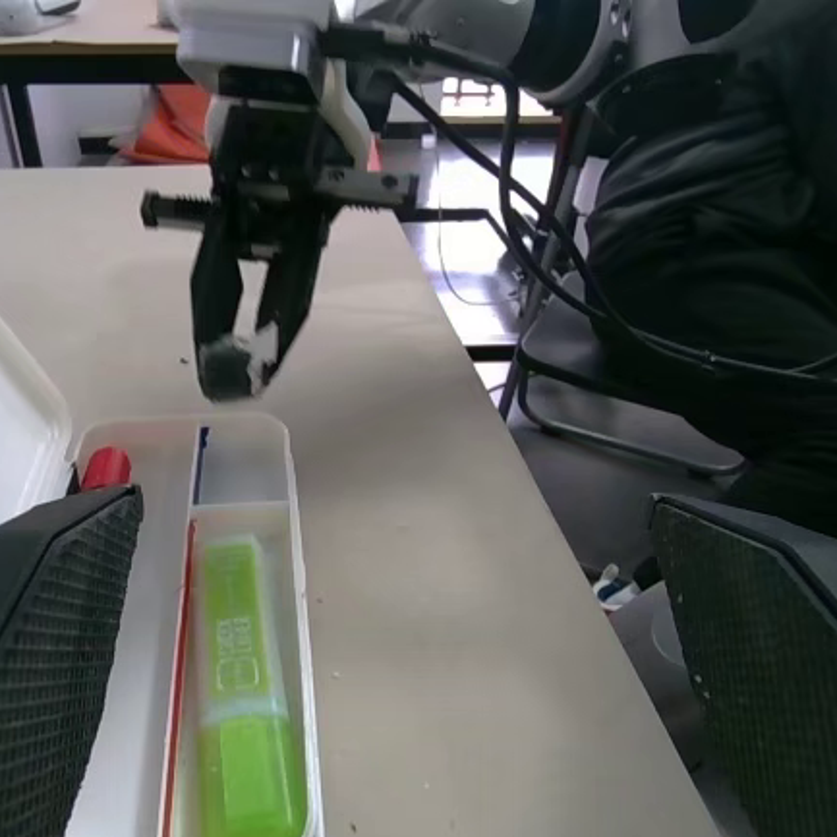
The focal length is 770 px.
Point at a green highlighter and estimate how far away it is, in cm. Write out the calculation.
Location: (252, 783)
Edges: (200, 705), (285, 702)
Size in pixels = sqrt((285 - 200)**2 + (705 - 702)**2) = 85 px
True size ~ 2.3 cm
Depth = focal length * true size / size in pixels = 770 * 2.3 / 85 = 20.8 cm
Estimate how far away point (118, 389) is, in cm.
36.7
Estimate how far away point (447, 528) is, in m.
0.295
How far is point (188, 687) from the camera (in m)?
0.226
